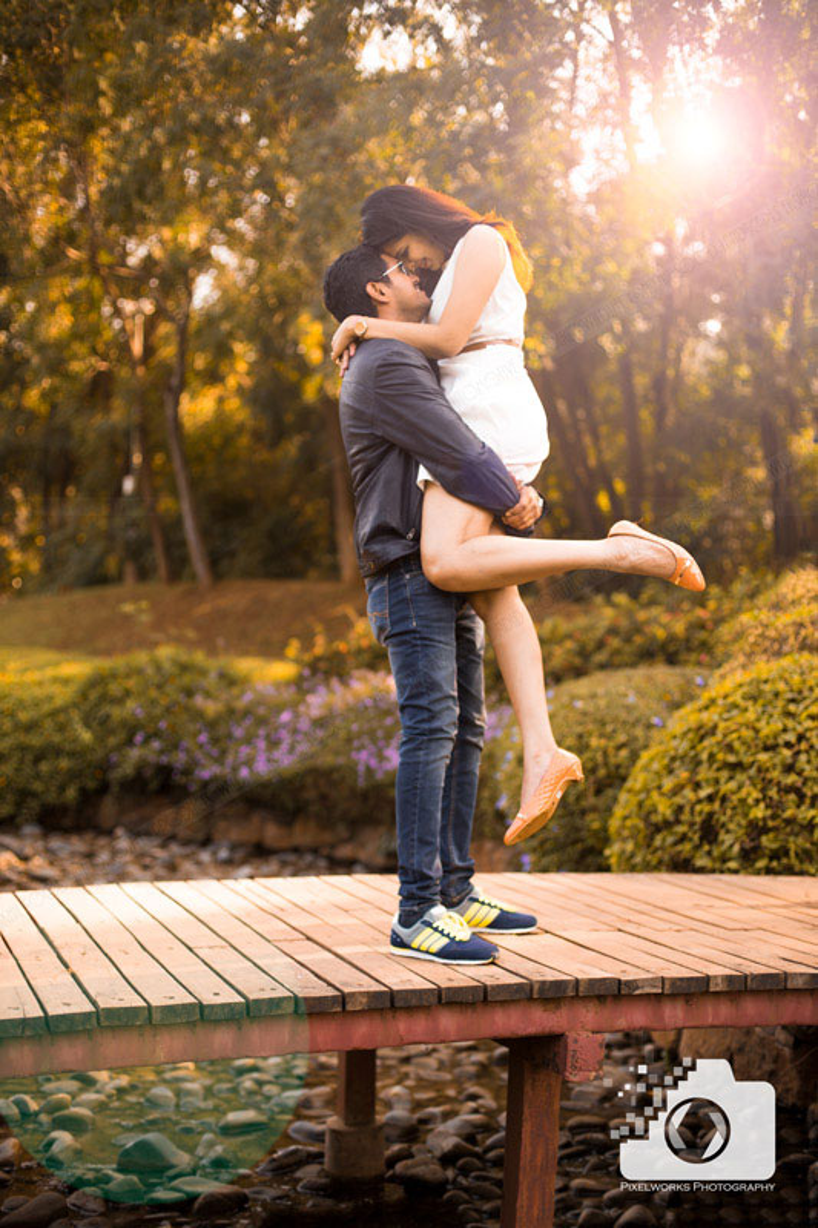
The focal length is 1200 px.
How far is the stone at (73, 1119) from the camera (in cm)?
383.0
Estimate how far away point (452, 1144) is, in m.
3.641
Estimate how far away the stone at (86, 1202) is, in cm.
325.0
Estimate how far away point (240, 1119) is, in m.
3.885
